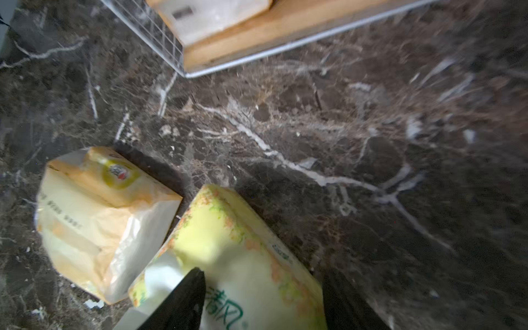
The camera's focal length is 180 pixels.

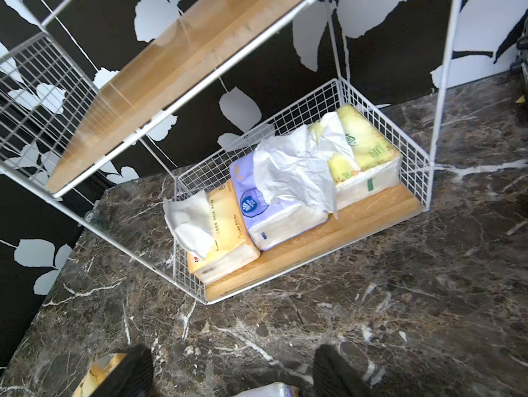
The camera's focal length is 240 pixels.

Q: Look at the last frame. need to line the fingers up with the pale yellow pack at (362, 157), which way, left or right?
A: To line up with the pale yellow pack at (362, 157), the gripper must shift right.
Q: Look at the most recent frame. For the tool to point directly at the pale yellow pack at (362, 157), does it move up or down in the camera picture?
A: For pointing at the pale yellow pack at (362, 157), the required shift in the wrist image is up.
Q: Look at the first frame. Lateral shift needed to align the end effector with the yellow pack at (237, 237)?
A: Measured sideways from the fingers, the position of the yellow pack at (237, 237) is 1.4 cm to the left.
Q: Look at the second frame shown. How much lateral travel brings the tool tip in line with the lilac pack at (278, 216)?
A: For the fingers to line up with the lilac pack at (278, 216), the hand should shift 5.8 cm to the right.
